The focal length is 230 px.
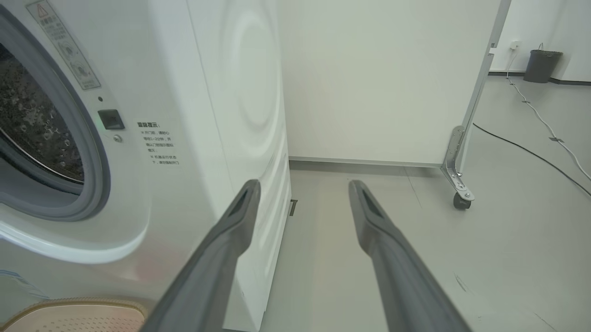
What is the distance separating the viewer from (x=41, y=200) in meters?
0.354

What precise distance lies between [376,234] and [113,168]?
0.313m

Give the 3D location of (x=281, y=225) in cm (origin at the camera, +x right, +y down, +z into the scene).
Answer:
(-3.2, 12.4, 66.1)

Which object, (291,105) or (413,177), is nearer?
(291,105)

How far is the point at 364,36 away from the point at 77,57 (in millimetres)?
695

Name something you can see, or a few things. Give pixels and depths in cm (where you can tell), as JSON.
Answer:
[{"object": "smooth grey floor", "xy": [507, 239], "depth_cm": 63.3}, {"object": "large white front-loading washing machine", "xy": [208, 92], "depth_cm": 23.8}, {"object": "metal caster", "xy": [459, 201], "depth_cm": 72.9}, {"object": "white partition panel", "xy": [370, 78], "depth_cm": 72.0}, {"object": "dark bin", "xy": [541, 66]}]

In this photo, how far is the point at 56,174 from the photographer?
0.419 meters

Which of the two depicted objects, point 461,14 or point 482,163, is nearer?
point 461,14

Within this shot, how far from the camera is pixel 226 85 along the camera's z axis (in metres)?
0.280

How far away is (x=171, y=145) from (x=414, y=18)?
745mm

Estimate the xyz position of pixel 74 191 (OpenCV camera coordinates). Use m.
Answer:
(-0.393, 0.015, 0.399)

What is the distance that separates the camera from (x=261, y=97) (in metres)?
0.428

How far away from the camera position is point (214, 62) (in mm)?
249

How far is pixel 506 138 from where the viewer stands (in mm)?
1215

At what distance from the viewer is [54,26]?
7.38 inches

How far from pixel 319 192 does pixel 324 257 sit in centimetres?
29.8

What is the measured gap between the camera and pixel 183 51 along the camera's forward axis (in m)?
0.195

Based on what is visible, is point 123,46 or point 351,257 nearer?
point 123,46
